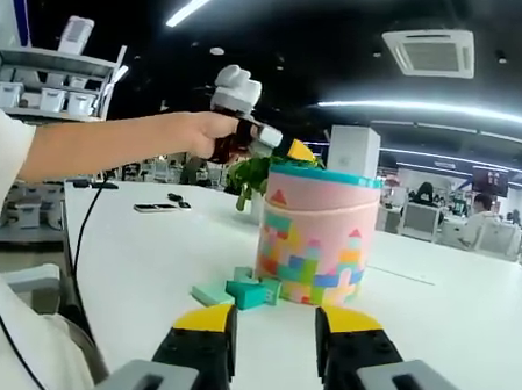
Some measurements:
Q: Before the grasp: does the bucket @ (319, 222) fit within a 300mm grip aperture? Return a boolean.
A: True
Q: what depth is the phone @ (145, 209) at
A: Roughly 793mm.
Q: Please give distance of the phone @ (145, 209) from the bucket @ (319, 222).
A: Roughly 679mm.
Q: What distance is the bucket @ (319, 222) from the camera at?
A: Roughly 335mm.
